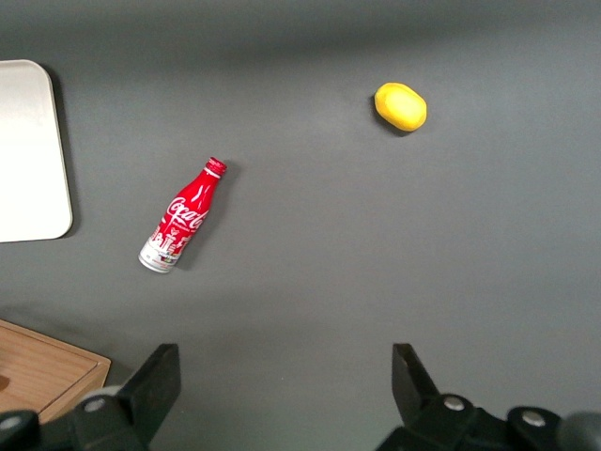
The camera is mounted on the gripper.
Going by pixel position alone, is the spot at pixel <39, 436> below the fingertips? Yes.
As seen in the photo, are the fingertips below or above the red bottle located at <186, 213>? Below.
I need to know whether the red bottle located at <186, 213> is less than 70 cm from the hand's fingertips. Yes.
